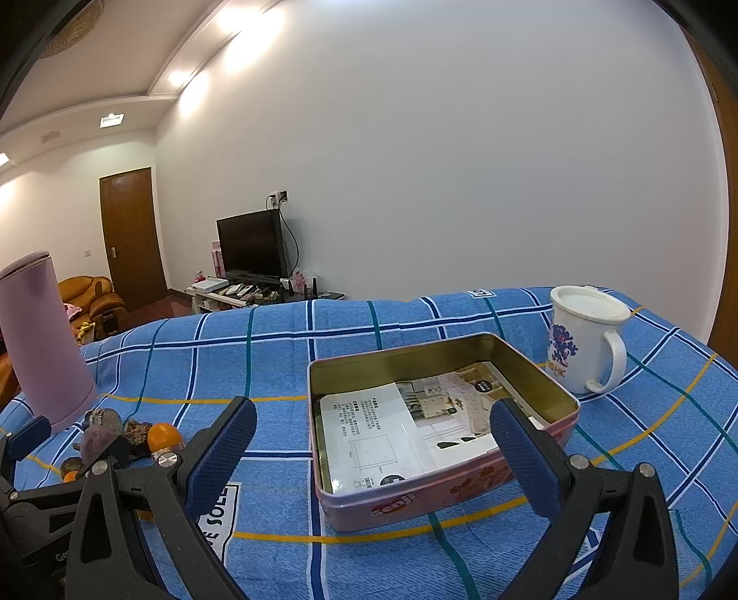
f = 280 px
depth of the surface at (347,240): 151 centimeters
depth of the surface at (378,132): 118 centimeters
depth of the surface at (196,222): 243 centimeters
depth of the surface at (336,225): 151 centimeters
